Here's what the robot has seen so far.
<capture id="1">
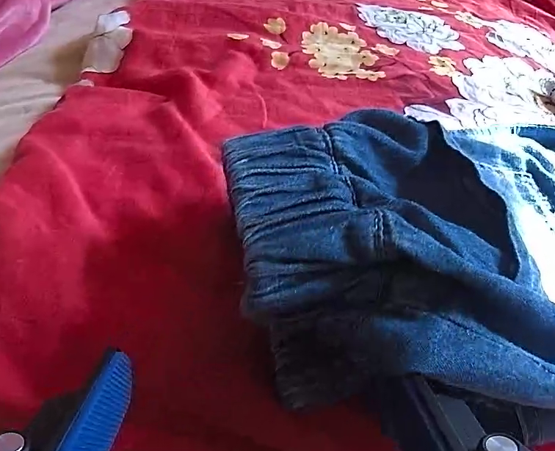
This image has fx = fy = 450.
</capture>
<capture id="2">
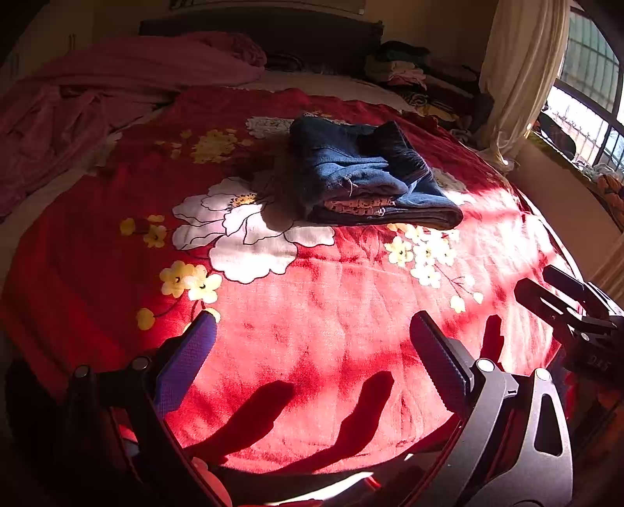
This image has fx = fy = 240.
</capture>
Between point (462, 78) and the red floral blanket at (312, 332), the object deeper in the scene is point (462, 78).
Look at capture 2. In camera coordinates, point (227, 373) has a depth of 4.9 inches.
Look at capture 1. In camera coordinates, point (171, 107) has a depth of 10.7 inches.
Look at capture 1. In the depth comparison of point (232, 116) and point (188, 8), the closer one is point (232, 116).
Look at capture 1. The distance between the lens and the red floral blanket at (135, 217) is 7.8 inches.
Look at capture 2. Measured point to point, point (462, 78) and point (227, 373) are 90.1 inches apart.
